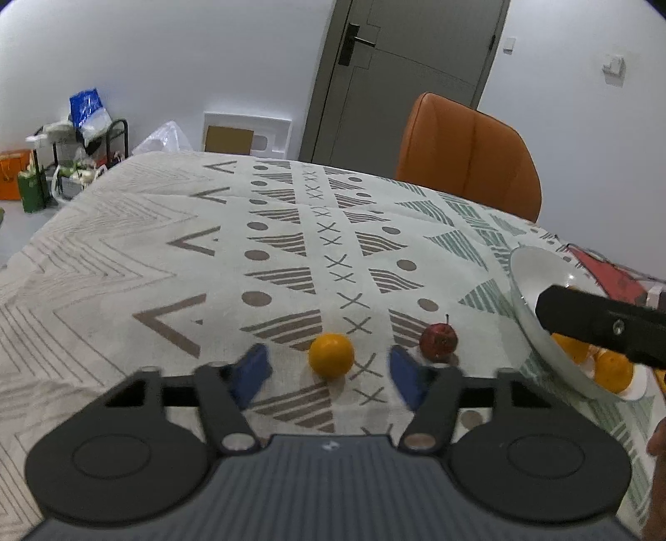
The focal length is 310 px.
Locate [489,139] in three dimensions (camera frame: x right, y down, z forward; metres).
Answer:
(0.417, -0.361, 0.673)

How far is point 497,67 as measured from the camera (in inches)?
47.16

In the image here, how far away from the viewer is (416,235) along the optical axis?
30.0cm

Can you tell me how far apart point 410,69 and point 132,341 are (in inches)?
65.78

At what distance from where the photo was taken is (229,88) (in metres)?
1.281

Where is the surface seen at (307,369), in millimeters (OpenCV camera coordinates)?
(-12, 51, 165)

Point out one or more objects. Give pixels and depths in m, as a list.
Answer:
- orange [331, 355]: 0.156 m
- white bowl [537, 275]: 0.283 m
- small red apple [438, 342]: 0.184 m

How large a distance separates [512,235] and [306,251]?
12.87 inches

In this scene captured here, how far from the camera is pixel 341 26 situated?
1.124 m

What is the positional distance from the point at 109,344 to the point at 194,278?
7.4 centimetres

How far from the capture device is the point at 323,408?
150mm

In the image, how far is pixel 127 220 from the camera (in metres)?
0.228

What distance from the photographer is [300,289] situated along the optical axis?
208mm

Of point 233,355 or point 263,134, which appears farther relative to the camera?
point 263,134

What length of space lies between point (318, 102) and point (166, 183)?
1.346 meters

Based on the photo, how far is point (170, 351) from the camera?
14.8 cm

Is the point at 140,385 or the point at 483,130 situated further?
the point at 483,130
